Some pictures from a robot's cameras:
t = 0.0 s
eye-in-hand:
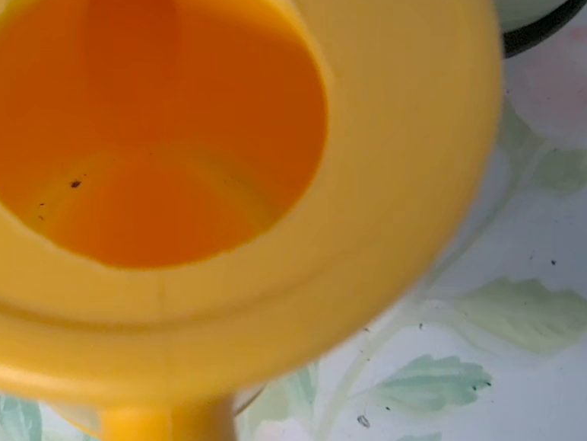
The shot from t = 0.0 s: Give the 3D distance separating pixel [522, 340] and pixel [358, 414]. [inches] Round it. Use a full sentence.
Going straight from pixel [522, 340] to pixel [358, 414] covers 3 inches.
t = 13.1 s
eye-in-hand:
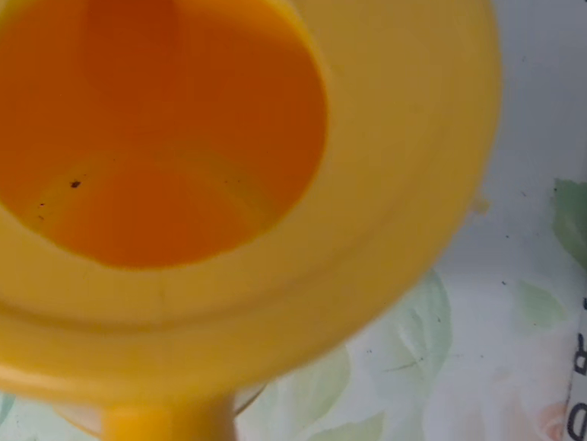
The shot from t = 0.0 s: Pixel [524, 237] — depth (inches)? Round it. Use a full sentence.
The camera is separated from pixel [524, 237] by 10 inches.
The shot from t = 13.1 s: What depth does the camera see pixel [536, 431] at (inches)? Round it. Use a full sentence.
In camera coordinates, pixel [536, 431] has a depth of 10 inches.
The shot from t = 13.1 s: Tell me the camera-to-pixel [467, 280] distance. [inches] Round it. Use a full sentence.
Measured from the camera, pixel [467, 280] is 10 inches away.
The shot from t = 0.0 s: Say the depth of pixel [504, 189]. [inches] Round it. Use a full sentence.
Measured from the camera, pixel [504, 189] is 10 inches away.
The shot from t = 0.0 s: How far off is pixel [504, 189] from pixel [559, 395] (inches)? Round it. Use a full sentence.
The vector from pixel [559, 395] to pixel [504, 189] has a length of 3 inches.
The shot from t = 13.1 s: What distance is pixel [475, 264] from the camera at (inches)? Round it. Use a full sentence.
Pixel [475, 264] lies at roughly 10 inches from the camera.
